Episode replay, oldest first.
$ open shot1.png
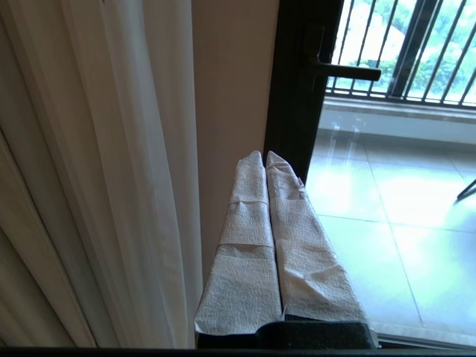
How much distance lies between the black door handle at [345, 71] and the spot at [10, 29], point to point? 475 mm.
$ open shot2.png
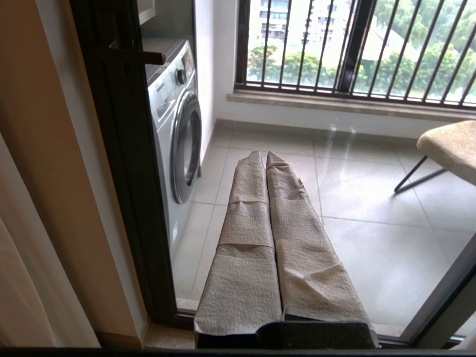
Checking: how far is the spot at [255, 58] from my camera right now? 2155 mm.
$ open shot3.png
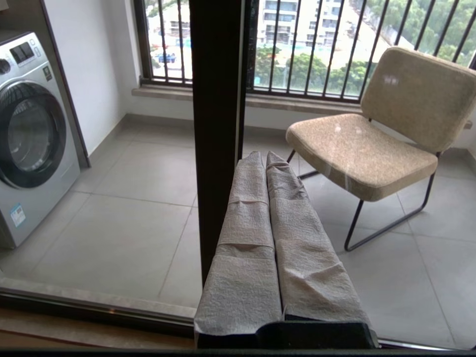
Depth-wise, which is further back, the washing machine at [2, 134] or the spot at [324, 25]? The spot at [324, 25].
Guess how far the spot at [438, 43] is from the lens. 1920 mm.
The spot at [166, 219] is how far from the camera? 1655 mm.
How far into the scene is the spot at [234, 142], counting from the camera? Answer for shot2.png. 2152 mm.
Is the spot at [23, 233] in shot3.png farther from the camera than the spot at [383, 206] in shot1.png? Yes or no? No.
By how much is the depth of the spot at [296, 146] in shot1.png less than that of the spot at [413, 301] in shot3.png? 645 mm.
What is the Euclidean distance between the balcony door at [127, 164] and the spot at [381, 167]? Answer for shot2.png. 1709 mm.
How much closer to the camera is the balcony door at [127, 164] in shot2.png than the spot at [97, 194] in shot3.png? 1013 mm.
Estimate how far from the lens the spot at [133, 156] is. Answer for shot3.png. 2018 mm.
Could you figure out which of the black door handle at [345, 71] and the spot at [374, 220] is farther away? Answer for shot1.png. The spot at [374, 220].
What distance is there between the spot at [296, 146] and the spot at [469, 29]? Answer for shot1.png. 1921 mm.
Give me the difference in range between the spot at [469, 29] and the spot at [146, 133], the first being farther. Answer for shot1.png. 1456 mm.
